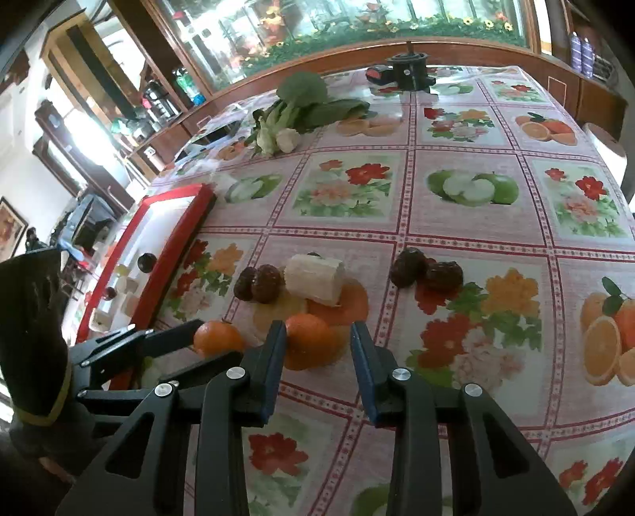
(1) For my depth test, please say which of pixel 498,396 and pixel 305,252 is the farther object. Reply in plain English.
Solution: Comparing pixel 305,252 and pixel 498,396, the more distant object is pixel 305,252.
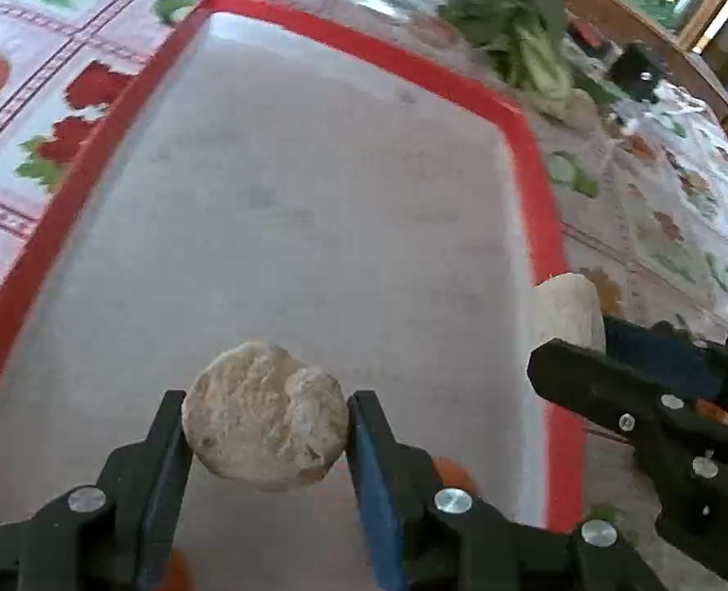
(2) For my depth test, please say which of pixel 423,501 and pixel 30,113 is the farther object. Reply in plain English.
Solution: Comparing pixel 30,113 and pixel 423,501, the more distant object is pixel 30,113.
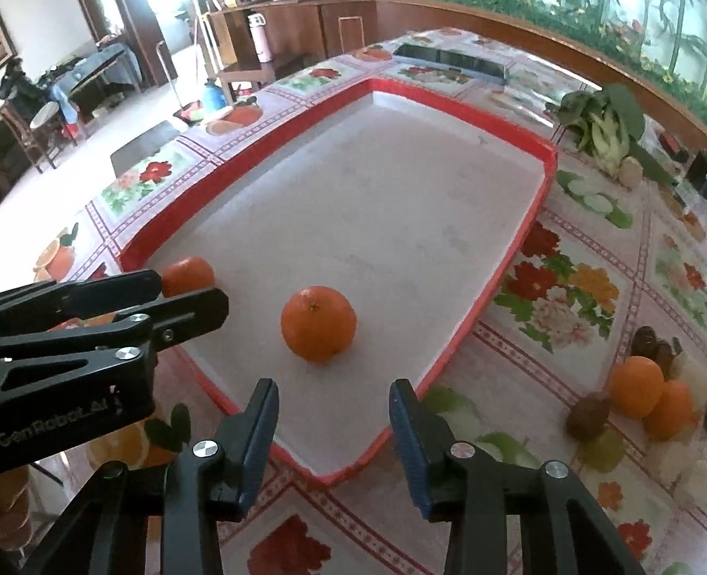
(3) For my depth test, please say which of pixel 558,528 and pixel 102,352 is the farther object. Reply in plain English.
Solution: Comparing pixel 102,352 and pixel 558,528, the more distant object is pixel 102,352.
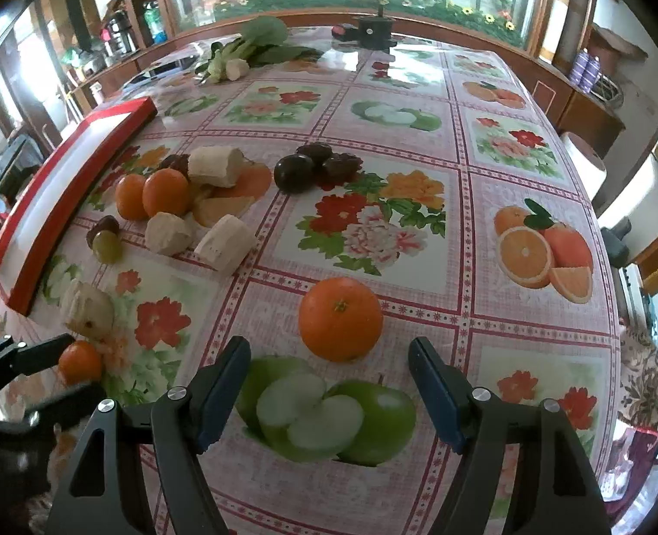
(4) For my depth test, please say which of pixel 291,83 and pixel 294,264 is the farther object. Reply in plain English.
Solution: Comparing pixel 294,264 and pixel 291,83, the more distant object is pixel 291,83.
